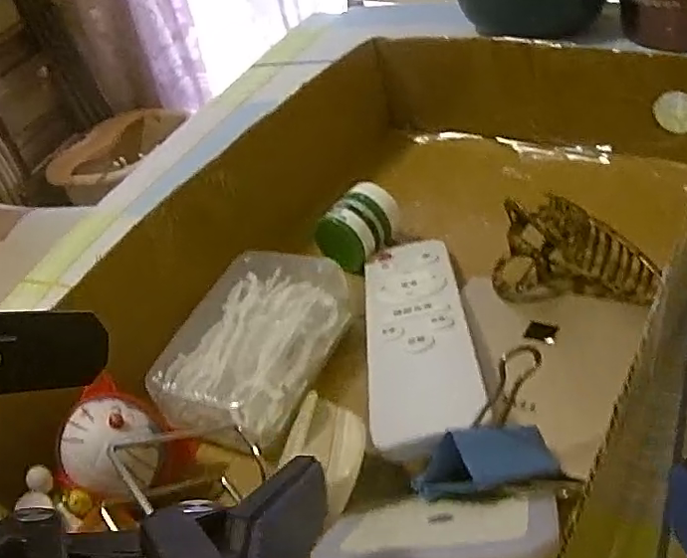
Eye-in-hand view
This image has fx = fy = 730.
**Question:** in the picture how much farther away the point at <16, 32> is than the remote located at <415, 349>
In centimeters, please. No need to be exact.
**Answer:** 174 cm.

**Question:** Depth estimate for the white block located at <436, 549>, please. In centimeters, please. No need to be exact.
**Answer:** 17 cm.

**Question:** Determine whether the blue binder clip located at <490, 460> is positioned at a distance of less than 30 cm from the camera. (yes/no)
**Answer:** Yes.

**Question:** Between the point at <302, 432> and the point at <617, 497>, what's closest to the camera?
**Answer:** The point at <617, 497>.

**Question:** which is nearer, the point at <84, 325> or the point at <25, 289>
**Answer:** The point at <84, 325>.

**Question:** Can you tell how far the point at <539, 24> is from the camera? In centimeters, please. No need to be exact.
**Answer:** 53 cm.

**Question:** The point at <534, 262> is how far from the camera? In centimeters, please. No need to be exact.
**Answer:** 31 cm.

